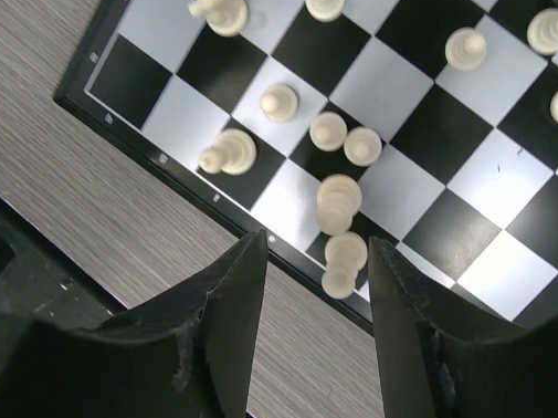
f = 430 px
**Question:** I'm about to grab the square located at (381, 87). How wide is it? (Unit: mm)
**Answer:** 31

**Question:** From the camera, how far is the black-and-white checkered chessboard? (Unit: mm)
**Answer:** 184

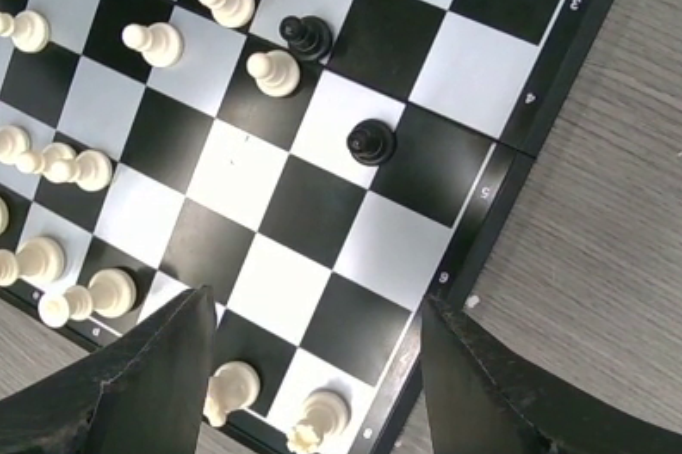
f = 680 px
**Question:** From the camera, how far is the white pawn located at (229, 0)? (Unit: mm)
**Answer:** 228

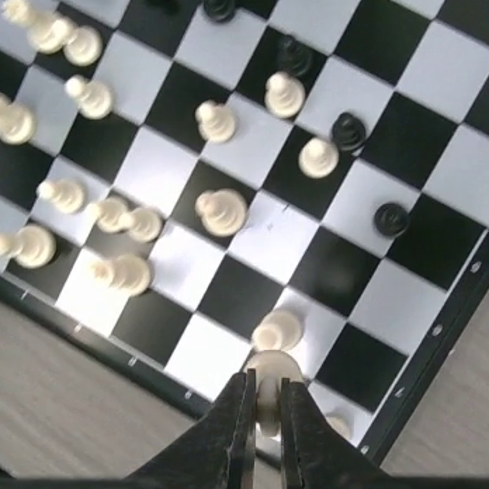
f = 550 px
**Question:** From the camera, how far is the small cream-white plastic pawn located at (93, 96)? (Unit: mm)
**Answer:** 242

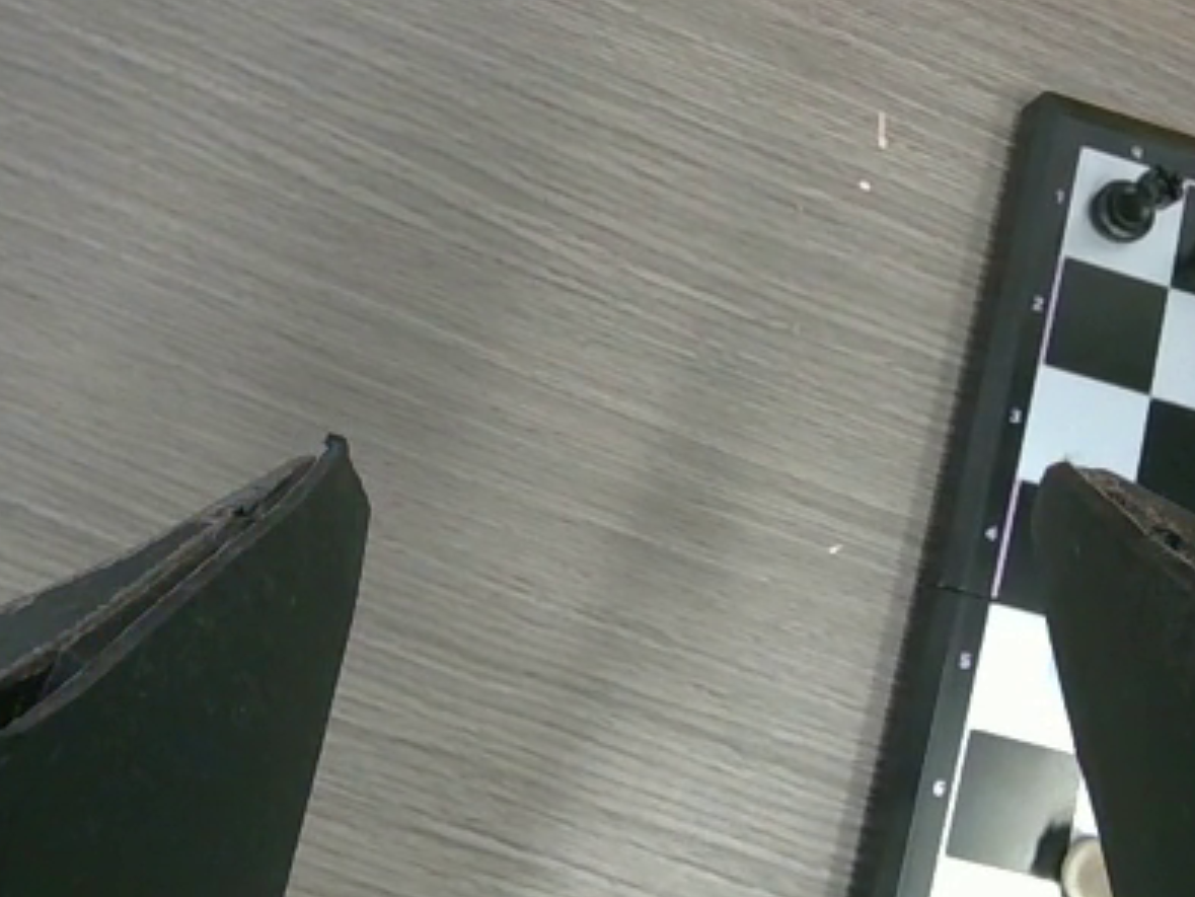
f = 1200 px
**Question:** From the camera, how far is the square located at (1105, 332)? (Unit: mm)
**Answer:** 321

